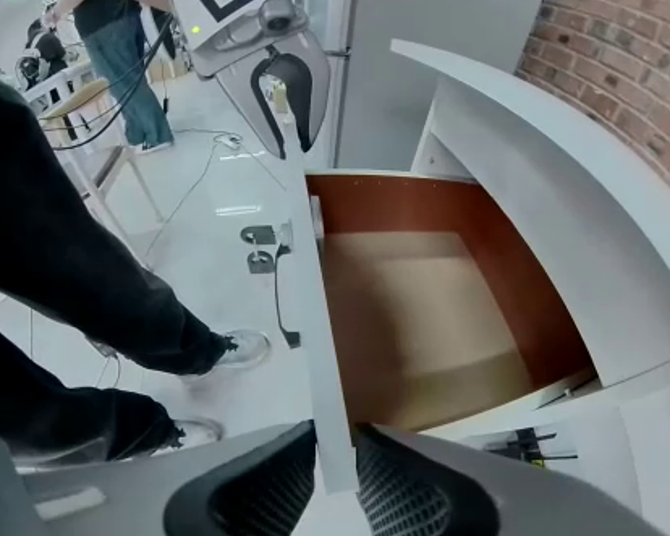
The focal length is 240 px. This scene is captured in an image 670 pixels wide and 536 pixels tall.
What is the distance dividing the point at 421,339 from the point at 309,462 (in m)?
0.200

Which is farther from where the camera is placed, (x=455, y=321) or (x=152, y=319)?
(x=152, y=319)

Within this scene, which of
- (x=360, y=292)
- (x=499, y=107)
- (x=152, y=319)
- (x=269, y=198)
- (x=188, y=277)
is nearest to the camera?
(x=499, y=107)

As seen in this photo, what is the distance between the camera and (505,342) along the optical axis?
0.254m

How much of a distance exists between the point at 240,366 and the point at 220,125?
6.293ft

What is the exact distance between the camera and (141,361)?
43.9 centimetres

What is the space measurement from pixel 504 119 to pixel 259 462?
25.9cm

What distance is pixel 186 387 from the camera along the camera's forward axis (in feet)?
2.056

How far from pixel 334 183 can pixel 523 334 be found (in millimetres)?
293

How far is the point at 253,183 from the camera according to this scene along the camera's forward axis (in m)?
1.281

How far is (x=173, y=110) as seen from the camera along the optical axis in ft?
6.657

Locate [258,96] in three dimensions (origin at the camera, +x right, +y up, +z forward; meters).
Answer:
(-0.070, 0.161, 0.204)

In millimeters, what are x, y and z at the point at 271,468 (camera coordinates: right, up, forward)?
(-22, -67, 64)

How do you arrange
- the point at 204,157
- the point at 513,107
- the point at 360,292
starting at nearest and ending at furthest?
the point at 513,107, the point at 360,292, the point at 204,157

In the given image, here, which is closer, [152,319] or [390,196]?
[390,196]

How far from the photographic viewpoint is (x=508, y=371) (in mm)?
228

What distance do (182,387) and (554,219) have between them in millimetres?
886

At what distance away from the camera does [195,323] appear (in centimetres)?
58.1

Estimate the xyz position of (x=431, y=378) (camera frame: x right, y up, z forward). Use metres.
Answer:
(0.101, -0.112, 0.227)

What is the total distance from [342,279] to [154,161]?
1.859 m

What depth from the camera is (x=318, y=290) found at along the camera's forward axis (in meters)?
0.127

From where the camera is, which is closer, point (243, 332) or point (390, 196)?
point (390, 196)

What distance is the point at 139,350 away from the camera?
1.343 ft
